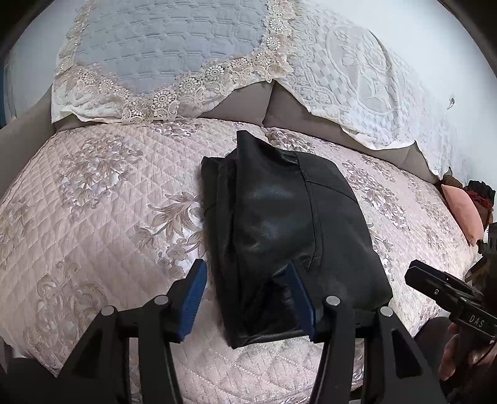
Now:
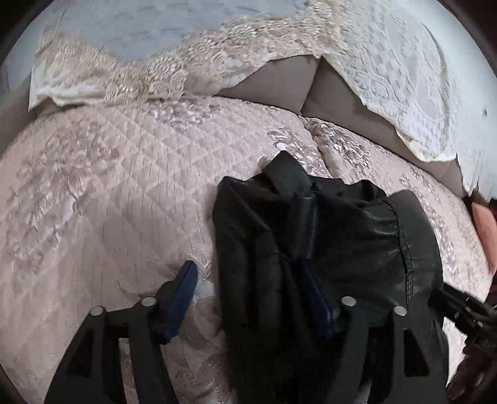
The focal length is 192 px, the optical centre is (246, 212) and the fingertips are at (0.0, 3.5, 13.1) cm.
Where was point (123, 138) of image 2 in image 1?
[142, 145]
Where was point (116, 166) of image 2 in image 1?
[142, 159]
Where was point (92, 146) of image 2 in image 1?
[122, 149]
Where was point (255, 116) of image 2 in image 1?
[225, 129]
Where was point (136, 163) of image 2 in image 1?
[154, 157]
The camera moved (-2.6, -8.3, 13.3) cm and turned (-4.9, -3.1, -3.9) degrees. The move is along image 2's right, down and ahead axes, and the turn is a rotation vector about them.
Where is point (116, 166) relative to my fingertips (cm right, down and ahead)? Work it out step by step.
In image 1: (142, 159)
Lens distortion: significant, but it mostly cancels in the depth
With the camera's turn undone = (142, 159) rotated by (4.9, 3.1, 3.9) degrees = (157, 136)
Shift in x = 157 − 116 = 41 px
Pixels from centre = 157 − 246 = -89 px
Depth = (focal length × move right − pixels from centre × move ahead) ÷ shift = (192 × (-2.6) − (-89) × 13.3) ÷ 41 = (-499.2 − (-1183.7)) ÷ 41 = 684.5 ÷ 41 = 16.7 cm
Right of the camera ≈ -14.0 cm
Down from the camera ≈ -4.9 cm
Offset = (right, down, depth) − fingertips = (-14.0, -4.9, 16.7) − (0.0, 3.5, 13.1) = (-14.0, -8.4, 3.6) cm
Between the fingers? no
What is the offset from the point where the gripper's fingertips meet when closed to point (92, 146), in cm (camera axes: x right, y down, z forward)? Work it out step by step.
In image 1: (122, 149)
Lens distortion: too large to triangulate
Estimated depth ≈ 16.7 cm
Right of the camera ≈ -18.9 cm
Down from the camera ≈ -8.1 cm
Offset = (right, down, depth) − fingertips = (-18.9, -8.1, 16.7) − (0.0, 3.5, 13.1) = (-18.9, -11.6, 3.6) cm
Between the fingers? no
